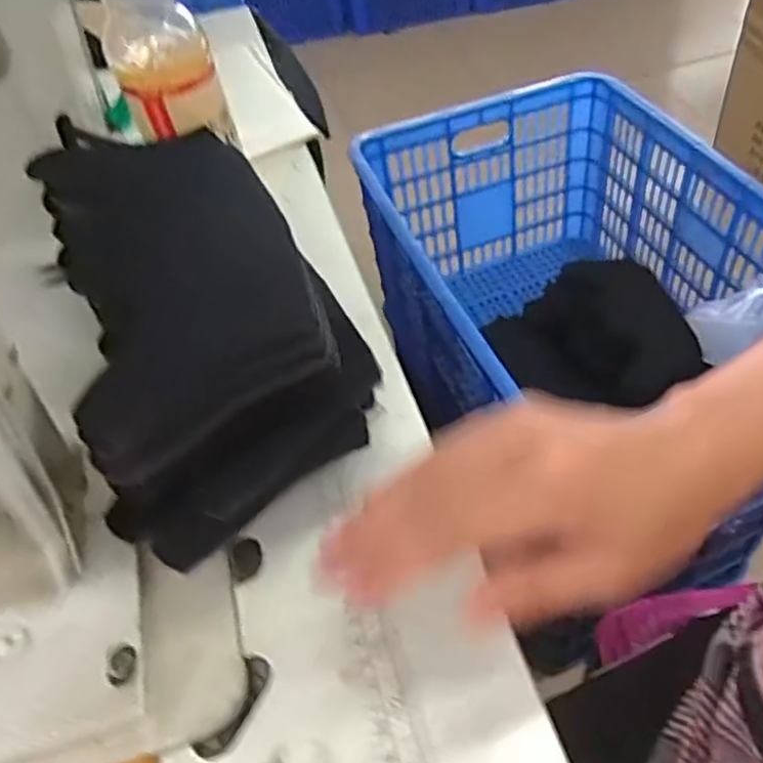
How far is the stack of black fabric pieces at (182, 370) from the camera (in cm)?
34.3
